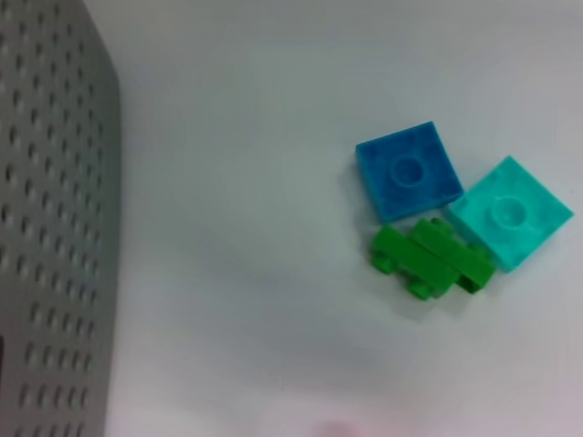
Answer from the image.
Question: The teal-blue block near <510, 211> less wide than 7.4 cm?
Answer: Yes

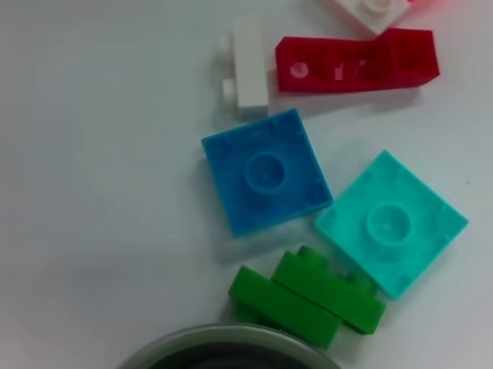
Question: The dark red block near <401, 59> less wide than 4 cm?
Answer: Yes

